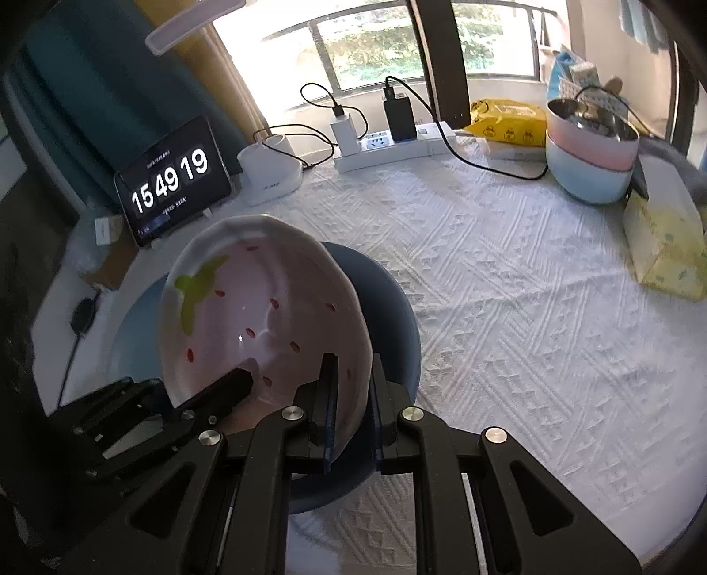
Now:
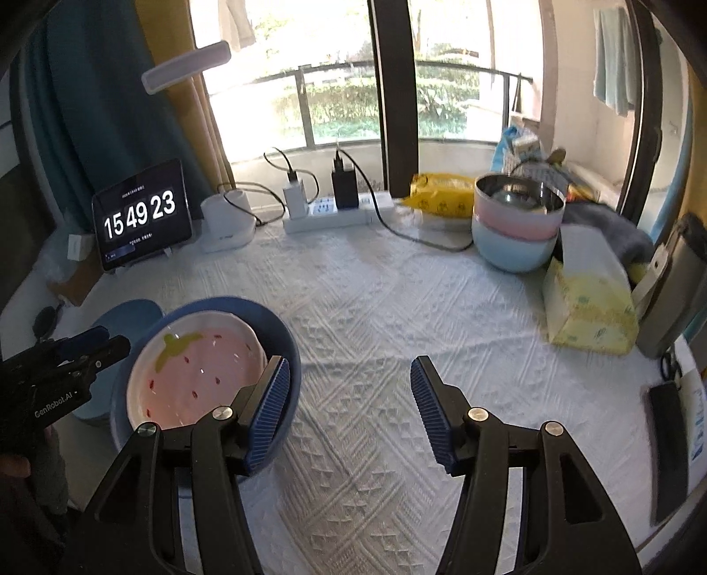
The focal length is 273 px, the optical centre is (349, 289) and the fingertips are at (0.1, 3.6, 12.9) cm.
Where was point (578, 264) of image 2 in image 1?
[661, 198]
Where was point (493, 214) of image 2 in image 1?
[573, 138]
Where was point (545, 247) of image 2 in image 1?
[625, 178]
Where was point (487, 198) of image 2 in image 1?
[564, 122]
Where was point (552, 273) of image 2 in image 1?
[635, 206]
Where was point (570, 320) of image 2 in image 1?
[660, 258]
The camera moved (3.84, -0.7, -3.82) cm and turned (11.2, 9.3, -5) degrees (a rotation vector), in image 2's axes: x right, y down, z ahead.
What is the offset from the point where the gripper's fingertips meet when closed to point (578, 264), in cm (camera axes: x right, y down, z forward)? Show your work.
Match in image 1: (661, 198)
Lens distortion: too large to triangulate
Depth ≈ 20.1 cm
Right of the camera ≈ 22.9 cm
Down from the camera ≈ -2.5 cm
From the fingertips = (right, down, depth) - fingertips = (22.9, -2.5, 20.1) - (0.1, 3.6, 12.9) = (22.8, -6.1, 7.2) cm
Between the fingers? no
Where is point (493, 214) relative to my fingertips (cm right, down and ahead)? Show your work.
Match in image 1: (573, 138)
Lens distortion: too large to triangulate
Depth ≈ 25.6 cm
Right of the camera ≈ 15.5 cm
Down from the camera ≈ -8.0 cm
From the fingertips = (right, down, depth) - fingertips = (15.5, -8.0, 25.6) - (0.1, 3.6, 12.9) = (15.4, -11.6, 12.7) cm
Between the fingers? no
